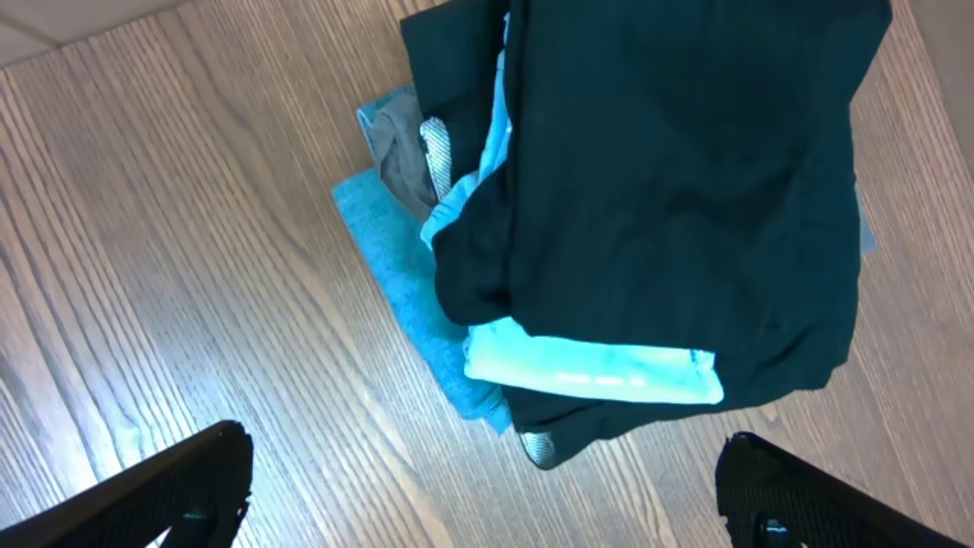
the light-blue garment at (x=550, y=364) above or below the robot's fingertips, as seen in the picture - above
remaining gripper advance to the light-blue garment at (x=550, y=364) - 155 millimeters
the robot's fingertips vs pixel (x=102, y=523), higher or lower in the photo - higher
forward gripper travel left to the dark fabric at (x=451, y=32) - 242 millimeters
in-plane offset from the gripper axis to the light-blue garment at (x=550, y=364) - 35 millimeters to the right, 94 millimeters down
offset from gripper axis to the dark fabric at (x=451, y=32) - 21 millimeters to the left, 73 millimeters up
